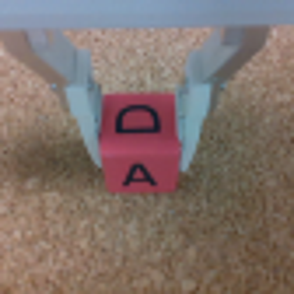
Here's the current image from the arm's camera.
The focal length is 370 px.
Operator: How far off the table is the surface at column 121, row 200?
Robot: 0 centimetres.
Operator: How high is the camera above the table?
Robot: 17 centimetres.
